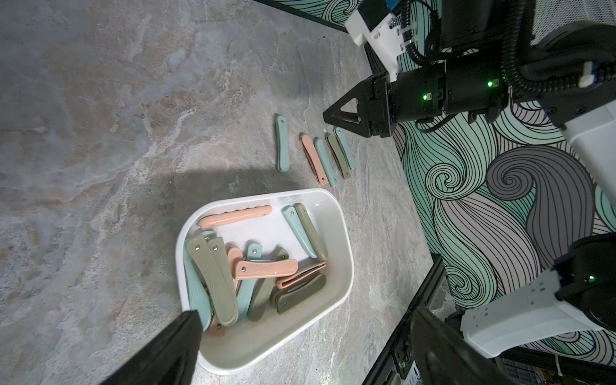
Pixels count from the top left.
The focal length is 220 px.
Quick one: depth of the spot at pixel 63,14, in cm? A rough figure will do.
Roughly 23 centimeters.
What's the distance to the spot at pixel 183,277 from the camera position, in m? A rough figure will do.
Somewhere near 0.20 meters.
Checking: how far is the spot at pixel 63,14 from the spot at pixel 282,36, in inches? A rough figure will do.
I'd say 13 inches.
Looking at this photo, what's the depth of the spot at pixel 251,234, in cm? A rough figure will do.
I'd say 32 centimeters.
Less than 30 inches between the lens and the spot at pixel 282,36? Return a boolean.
true
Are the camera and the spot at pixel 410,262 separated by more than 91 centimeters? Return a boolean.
false
